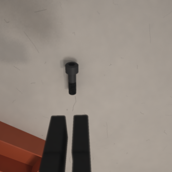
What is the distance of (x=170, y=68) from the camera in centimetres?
19.5

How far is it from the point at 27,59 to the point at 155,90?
16.7 cm

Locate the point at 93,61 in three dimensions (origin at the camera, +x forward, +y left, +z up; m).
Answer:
(0.190, -0.010, 0.029)

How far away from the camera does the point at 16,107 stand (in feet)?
0.744

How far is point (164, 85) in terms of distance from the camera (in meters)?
0.209

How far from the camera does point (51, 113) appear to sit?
9.20 inches

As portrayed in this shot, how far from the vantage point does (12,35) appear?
0.567 ft

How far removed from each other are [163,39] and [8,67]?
0.182 m

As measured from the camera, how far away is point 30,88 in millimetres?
210

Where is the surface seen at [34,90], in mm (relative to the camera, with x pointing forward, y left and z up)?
(211, 68, -6)

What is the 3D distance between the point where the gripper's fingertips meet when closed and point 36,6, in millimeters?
124

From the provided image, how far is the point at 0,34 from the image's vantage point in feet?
0.564

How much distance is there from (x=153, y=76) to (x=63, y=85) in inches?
4.52

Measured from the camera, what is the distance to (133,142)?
0.269 metres

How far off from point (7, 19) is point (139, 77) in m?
0.164

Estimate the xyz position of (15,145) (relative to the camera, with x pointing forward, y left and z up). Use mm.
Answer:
(228, 102, -86)

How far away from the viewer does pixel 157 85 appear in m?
0.208

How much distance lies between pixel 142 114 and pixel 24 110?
0.171 m

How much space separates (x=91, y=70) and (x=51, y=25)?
69 millimetres
